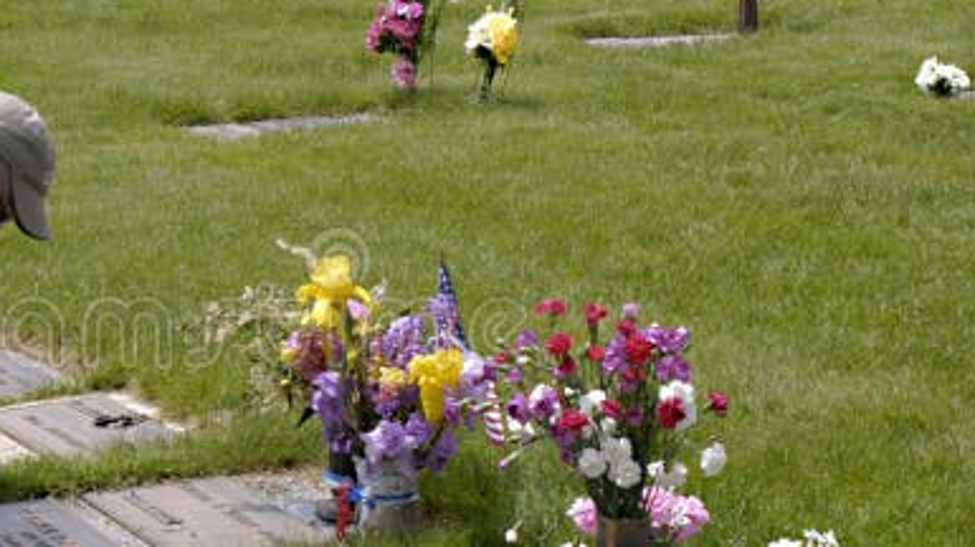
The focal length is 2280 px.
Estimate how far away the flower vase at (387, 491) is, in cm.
582.8
